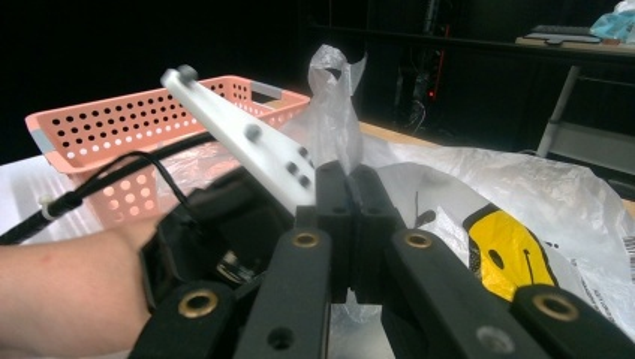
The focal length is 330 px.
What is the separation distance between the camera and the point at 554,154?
147.1 cm

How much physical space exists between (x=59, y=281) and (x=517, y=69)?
1.895m

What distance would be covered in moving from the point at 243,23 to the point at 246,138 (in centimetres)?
128.7

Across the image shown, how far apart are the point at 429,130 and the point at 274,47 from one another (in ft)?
3.677

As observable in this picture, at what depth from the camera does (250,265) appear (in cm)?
13.9

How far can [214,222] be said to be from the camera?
0.425 feet

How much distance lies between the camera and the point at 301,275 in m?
0.060

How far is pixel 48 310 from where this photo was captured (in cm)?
13.9

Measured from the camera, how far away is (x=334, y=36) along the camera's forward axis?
1.322 metres

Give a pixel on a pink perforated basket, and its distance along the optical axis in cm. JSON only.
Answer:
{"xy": [113, 121], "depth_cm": 46.9}

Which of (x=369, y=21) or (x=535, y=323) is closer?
(x=535, y=323)

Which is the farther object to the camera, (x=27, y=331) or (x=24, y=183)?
(x=24, y=183)

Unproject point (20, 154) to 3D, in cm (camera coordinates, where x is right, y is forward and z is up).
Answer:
(-76.8, 83.8, 6.3)

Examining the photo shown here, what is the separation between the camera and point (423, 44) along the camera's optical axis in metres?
1.083

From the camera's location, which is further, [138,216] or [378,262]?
[138,216]

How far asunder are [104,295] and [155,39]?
42.20 inches

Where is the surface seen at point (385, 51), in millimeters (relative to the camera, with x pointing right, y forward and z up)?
(358, 1693, 666)

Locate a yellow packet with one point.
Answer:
[511, 247]

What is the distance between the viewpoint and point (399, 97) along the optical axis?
1.857 m
